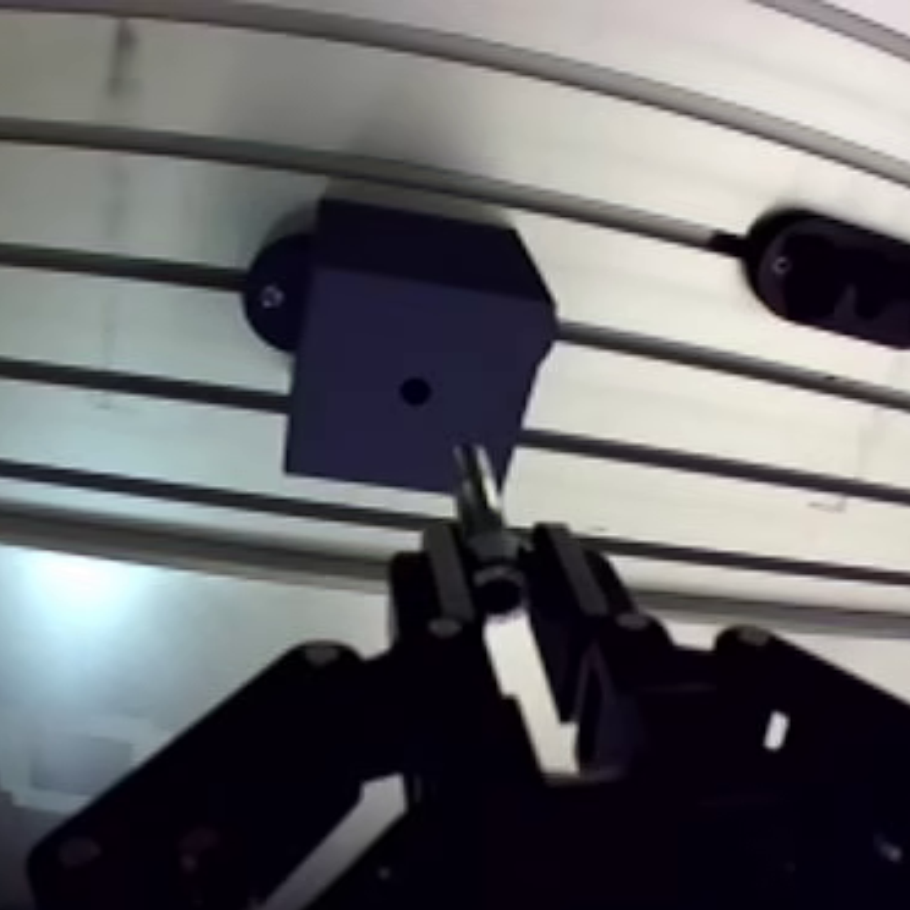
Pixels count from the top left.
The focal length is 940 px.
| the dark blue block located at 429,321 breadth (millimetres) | 73 |
